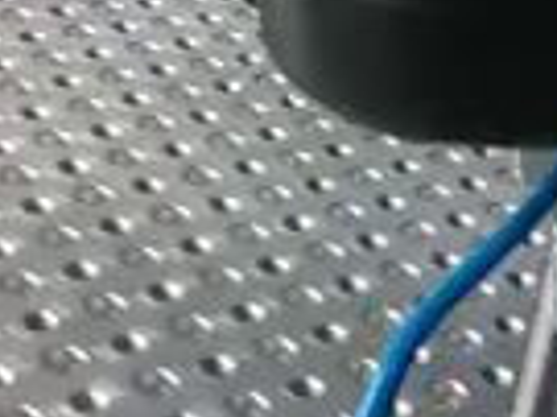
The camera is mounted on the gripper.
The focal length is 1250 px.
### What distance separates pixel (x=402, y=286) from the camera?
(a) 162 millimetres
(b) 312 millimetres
b

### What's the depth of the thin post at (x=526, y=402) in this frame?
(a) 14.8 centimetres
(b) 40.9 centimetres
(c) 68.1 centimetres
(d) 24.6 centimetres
d

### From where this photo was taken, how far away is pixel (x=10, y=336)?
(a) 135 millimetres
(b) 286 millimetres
b

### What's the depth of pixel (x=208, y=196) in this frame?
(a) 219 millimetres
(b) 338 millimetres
b

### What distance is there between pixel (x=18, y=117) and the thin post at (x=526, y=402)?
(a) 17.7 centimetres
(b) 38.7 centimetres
a

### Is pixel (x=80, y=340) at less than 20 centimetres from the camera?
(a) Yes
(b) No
b

